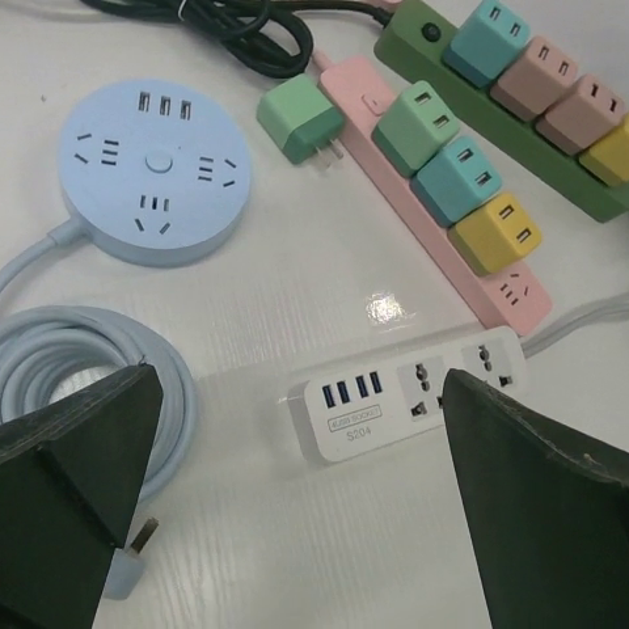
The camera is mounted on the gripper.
- Moving rightward in the image from the green plug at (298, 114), is the gripper heading toward or away from the pink power strip at (510, 298)?
- Toward.
- If the camera wanted to lean toward the pink power strip at (510, 298), which way would it lean, left or right?
- Right.
- Treating the image as a 2D array with row 0 at the bottom, is the pink power strip at (510, 298) in a lower-numbered row than the green strip at (402, 46)?
- Yes.
- Suppose a coordinate system puts the green strip at (402, 46) at a lower x than the green plug. Toward which image side, right or left, does x increase?
- Left.
